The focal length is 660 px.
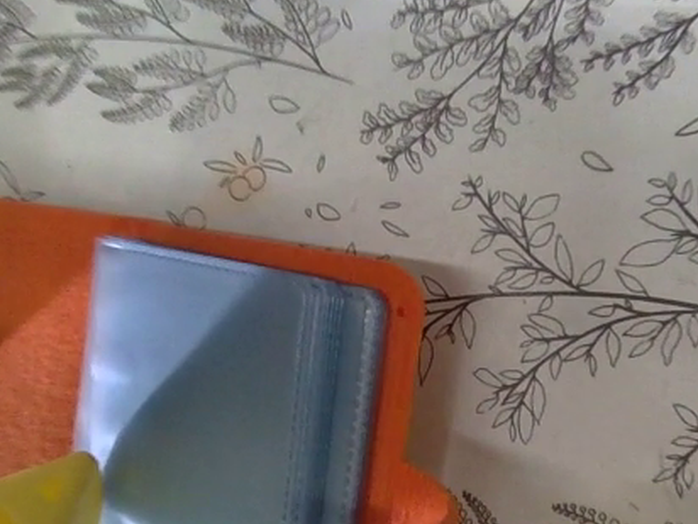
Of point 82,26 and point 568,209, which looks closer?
point 568,209

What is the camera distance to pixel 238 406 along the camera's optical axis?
119 millimetres

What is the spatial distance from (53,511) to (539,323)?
9.0cm

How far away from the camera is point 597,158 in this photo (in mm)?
113

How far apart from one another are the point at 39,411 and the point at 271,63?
9.3cm

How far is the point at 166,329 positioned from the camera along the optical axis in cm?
12.6

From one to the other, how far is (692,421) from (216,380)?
0.083m

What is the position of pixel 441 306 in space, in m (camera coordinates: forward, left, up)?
(0.122, -0.017, -0.008)

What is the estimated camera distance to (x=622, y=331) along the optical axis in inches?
4.33

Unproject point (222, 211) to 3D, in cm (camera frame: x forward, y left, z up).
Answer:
(14.0, 2.6, 1.0)

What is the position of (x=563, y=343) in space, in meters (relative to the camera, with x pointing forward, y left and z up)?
(0.114, -0.038, -0.014)

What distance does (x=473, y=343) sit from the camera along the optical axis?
11.9cm

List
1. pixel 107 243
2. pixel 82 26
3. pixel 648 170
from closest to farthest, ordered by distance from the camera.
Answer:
pixel 648 170
pixel 107 243
pixel 82 26

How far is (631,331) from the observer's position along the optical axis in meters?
0.110

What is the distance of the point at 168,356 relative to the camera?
0.413ft

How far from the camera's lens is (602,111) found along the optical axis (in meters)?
0.113

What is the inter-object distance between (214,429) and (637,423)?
0.247ft

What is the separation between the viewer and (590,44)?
4.49 inches

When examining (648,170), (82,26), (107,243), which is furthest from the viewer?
(82,26)

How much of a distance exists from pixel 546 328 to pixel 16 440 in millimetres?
122

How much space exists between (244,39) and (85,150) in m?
0.045

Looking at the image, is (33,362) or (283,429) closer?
(283,429)
